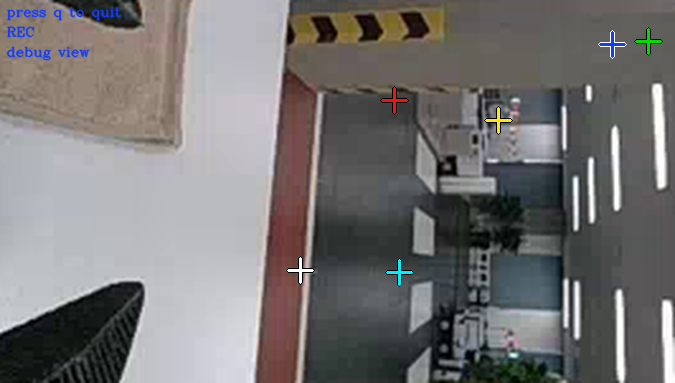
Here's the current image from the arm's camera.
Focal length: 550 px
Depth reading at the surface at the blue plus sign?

The depth is 2.12 metres.

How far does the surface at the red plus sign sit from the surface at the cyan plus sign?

1.81 metres

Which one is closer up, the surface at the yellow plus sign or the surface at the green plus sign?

The surface at the green plus sign.

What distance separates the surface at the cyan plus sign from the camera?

About 5.83 metres from the camera.

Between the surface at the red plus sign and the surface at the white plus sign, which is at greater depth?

The surface at the red plus sign, by depth.

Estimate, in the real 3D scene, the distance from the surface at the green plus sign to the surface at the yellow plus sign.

They're about 10.87 metres apart.

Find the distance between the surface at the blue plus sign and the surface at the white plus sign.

Estimated: 1.87 metres.

